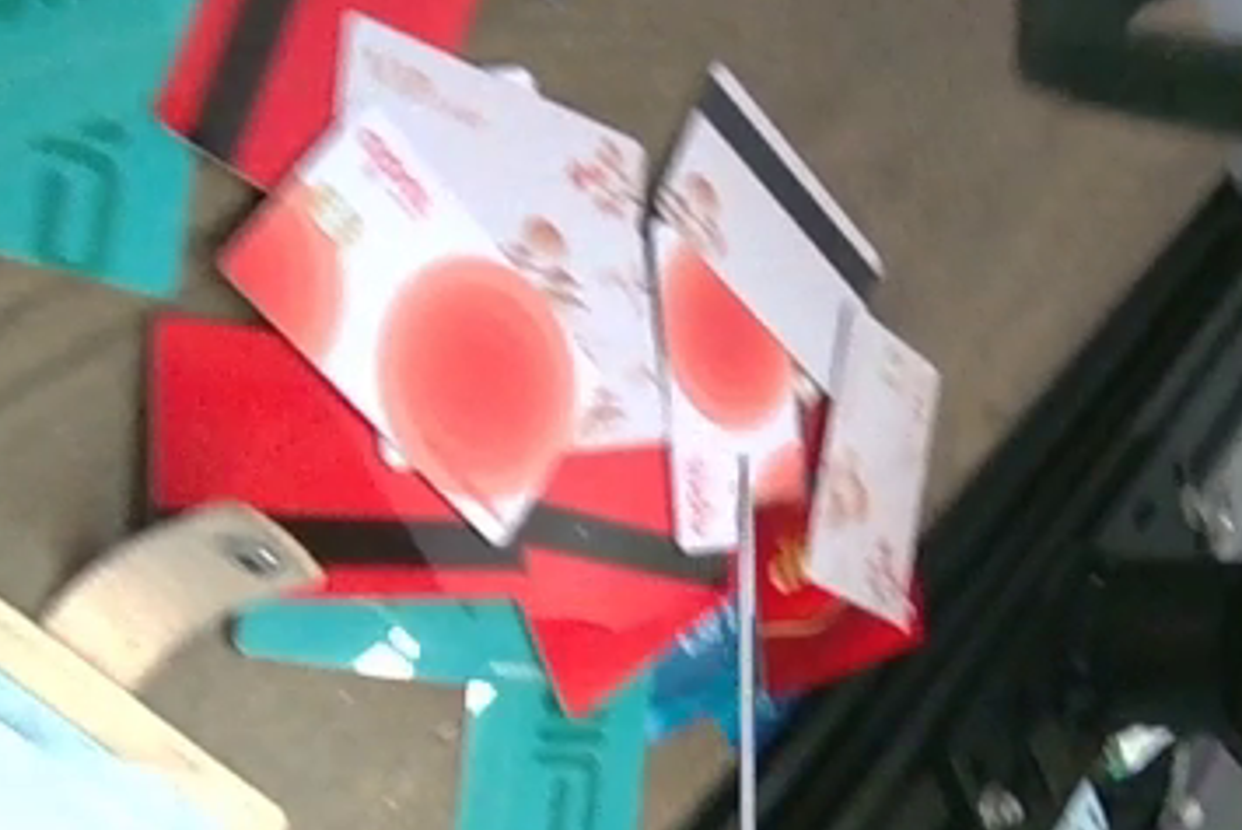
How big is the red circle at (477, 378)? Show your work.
True span: about 5.3 cm
Opposite edges: (477, 260), (477, 495)
Span in pixels = 495 - 260 = 235 px
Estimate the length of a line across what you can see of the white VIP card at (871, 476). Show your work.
True span: about 8.5 cm
Opposite edges: (856, 602), (889, 334)
Span in pixels = sqrt((889 - 856)^2 + (602 - 334)^2) = 270 px
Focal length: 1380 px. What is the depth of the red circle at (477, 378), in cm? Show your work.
Distance = focal length * true span / span in pixels = 1380 * 5.3 / 235 = 31.1 cm
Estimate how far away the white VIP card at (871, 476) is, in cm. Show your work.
Distance = focal length * true span / span in pixels = 1380 * 8.5 / 270 = 43.4 cm
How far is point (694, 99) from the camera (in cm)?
36.9
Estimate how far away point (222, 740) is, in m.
0.272
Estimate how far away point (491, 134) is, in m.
0.314
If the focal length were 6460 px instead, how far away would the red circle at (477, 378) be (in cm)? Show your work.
Distance = focal length * true span / span in pixels = 6460 * 5.3 / 235 = 145.7 cm
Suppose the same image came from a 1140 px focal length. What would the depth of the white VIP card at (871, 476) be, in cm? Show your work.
Distance = focal length * true span / span in pixels = 1140 * 8.5 / 270 = 35.9 cm
